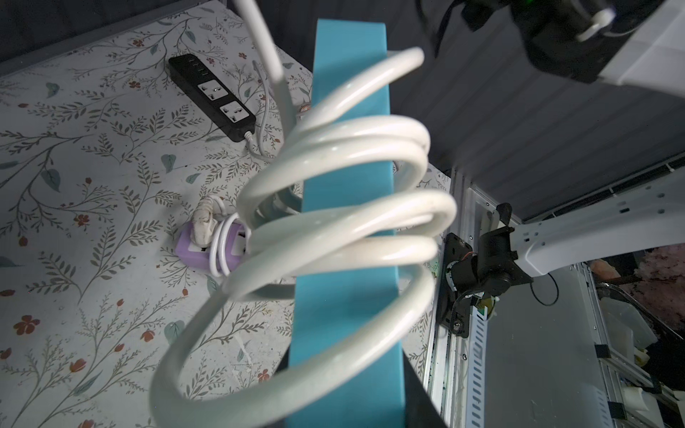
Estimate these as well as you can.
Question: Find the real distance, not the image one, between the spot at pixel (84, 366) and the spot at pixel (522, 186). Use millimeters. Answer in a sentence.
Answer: distance from the spot at pixel (84, 366) to the spot at pixel (522, 186) is roughly 859 millimeters

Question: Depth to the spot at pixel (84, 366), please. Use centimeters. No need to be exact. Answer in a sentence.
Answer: The spot at pixel (84, 366) sits 24 centimeters from the camera.

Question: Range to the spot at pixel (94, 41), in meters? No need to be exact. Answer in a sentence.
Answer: The spot at pixel (94, 41) sits 0.38 meters from the camera.

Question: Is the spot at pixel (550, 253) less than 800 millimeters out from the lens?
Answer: yes

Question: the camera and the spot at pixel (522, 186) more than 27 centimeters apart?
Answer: yes

